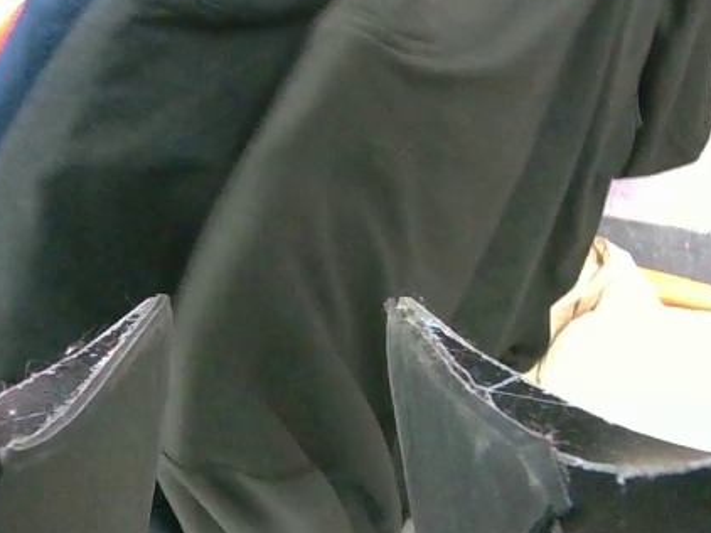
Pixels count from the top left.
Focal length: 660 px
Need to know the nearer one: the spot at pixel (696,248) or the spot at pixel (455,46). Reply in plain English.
The spot at pixel (455,46).

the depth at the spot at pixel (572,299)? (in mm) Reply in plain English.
Around 589 millimetres.

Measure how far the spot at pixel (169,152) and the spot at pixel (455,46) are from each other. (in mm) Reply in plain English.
About 98 millimetres, straight-line.

